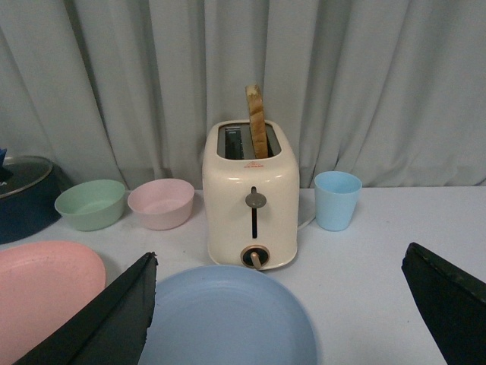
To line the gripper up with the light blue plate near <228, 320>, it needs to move 0.026 metres left.
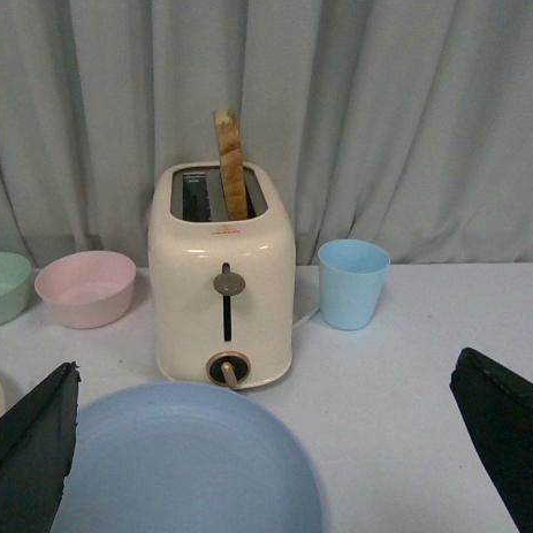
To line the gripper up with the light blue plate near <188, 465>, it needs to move 0.026 metres left.
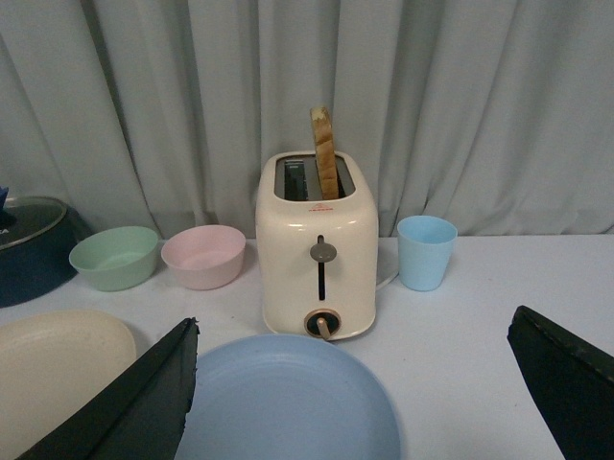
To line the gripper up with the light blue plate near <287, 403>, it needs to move 0.028 metres left.
